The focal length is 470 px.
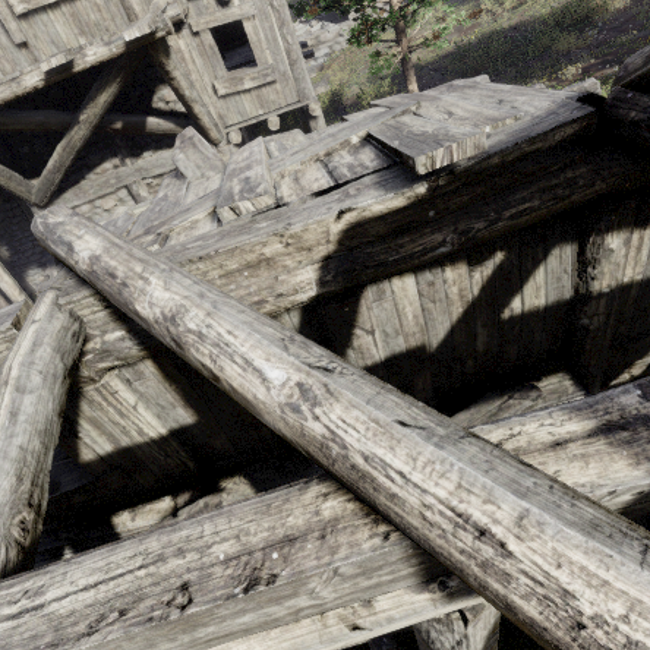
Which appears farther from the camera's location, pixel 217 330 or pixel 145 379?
pixel 145 379

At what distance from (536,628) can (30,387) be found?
9.56ft

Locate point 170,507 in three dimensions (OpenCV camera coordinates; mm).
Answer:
(-1909, 2236, 5630)

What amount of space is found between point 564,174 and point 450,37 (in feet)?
57.8

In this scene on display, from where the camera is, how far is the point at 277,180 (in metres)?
4.38

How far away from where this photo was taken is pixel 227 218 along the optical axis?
3.79 metres

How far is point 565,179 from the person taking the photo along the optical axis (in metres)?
3.78

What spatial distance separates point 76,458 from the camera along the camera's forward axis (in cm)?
476

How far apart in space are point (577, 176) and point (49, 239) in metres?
4.24

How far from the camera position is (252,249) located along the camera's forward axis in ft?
11.8

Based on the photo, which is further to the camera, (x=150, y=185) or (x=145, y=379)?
(x=150, y=185)

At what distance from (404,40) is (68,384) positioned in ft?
43.2

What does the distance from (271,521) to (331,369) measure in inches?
26.4

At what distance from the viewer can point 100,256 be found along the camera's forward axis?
10.2ft

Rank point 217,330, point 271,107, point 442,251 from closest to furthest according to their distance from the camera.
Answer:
point 217,330
point 442,251
point 271,107

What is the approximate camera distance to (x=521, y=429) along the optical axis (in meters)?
1.94

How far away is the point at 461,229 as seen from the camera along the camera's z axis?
3.83m

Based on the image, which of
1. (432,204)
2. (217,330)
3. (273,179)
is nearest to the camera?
(217,330)

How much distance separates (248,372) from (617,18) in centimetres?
1592

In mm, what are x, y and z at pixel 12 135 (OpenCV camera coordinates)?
(-7111, -4302, 10135)

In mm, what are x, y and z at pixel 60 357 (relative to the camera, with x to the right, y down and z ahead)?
(-1880, 234, 3196)

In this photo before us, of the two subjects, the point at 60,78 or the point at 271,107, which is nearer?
the point at 60,78

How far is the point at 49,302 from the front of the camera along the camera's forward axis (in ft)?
11.5
